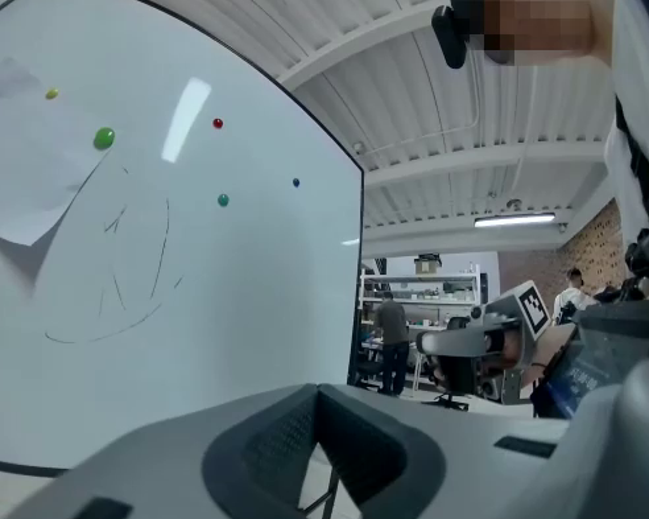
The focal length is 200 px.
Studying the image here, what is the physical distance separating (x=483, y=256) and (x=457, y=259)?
0.726 metres

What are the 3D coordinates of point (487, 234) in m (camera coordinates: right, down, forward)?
(3.685, -0.650, 3.838)

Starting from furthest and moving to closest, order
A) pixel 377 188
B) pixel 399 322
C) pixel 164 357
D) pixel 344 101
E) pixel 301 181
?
pixel 377 188 > pixel 399 322 > pixel 344 101 > pixel 301 181 > pixel 164 357

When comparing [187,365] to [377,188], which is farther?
[377,188]

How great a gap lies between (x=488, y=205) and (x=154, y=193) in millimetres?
4814

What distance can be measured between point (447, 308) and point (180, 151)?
4.874 m

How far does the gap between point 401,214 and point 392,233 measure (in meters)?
0.567

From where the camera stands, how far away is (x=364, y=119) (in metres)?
2.162

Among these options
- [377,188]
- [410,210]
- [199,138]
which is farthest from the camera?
[410,210]

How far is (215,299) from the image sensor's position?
35.1 centimetres

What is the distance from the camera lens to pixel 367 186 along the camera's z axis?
127.02 inches

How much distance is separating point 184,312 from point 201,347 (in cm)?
7.5

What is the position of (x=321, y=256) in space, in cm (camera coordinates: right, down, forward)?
(-1.0, -0.9, 63.0)

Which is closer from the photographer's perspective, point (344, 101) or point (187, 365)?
point (187, 365)

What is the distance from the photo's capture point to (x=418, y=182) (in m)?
3.143

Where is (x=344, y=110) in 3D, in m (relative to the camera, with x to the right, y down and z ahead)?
(0.241, -1.736, 2.061)

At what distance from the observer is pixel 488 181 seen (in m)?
2.703

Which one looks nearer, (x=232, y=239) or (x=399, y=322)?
(x=232, y=239)

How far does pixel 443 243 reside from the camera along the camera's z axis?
14.198 feet

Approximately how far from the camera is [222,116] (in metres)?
0.391

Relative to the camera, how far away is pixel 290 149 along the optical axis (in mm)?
566

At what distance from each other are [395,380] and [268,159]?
333.0cm

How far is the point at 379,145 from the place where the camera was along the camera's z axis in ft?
8.417
